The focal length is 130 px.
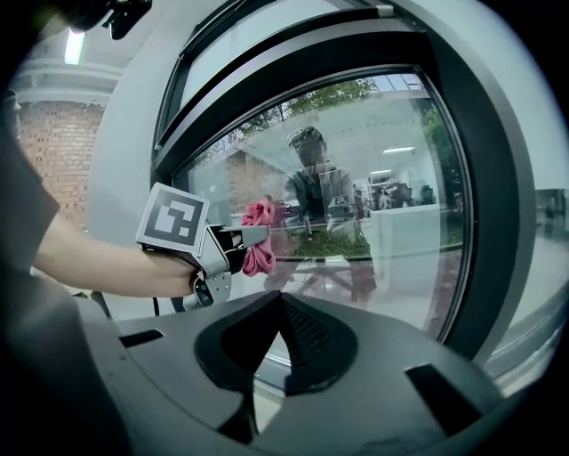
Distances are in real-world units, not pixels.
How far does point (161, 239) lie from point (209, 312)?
0.271 ft

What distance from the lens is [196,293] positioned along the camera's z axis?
0.431 feet

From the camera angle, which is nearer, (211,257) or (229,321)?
(229,321)

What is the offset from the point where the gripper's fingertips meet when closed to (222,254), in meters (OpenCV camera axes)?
(-0.059, -0.023, 0.030)

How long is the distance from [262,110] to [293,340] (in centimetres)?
42.2

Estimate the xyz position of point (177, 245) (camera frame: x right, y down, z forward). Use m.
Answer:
(-0.097, 0.017, 0.103)

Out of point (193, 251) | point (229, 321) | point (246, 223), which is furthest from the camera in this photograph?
point (246, 223)

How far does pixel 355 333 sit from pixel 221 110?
42.6cm

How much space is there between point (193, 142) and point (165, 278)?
16.95 inches

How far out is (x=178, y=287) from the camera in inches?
4.56

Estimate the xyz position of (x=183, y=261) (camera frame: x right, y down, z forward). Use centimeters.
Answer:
(-10.2, 3.5, 11.6)

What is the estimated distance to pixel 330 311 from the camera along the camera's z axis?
0.229 feet

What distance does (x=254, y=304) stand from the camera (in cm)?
8.1

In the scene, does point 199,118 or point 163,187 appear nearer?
point 163,187

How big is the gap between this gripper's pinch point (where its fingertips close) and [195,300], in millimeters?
107

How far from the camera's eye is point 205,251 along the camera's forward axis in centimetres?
12.4

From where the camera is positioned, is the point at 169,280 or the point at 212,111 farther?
the point at 212,111

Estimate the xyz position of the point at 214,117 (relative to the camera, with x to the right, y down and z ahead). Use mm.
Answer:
(-174, -278, 261)

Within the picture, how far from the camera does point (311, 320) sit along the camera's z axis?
6.5 centimetres

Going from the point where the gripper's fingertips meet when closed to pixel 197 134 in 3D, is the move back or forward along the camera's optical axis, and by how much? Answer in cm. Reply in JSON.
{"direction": "forward", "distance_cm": 19.9}

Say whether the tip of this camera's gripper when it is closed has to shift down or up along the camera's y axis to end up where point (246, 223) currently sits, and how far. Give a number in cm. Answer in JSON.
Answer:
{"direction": "up", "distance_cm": 6.0}

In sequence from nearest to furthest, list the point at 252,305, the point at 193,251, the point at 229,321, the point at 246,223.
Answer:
the point at 229,321 → the point at 252,305 → the point at 193,251 → the point at 246,223

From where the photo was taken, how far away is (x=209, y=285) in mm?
131

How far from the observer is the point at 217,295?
139 millimetres

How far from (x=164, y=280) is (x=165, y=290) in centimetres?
1.2

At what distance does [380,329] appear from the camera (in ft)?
0.151

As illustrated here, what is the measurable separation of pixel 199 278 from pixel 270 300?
0.090 metres
